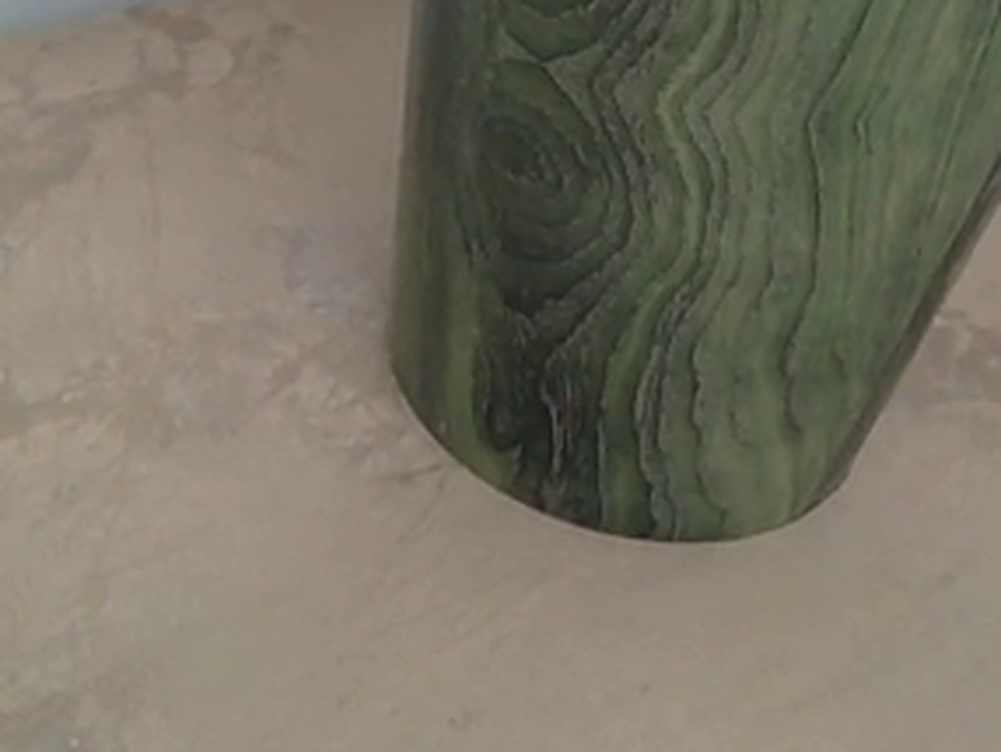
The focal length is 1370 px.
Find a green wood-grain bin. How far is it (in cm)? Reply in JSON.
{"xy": [722, 124], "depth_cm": 36.0}
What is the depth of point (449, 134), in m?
0.41
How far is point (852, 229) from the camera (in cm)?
39.0
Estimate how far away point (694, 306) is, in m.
0.40
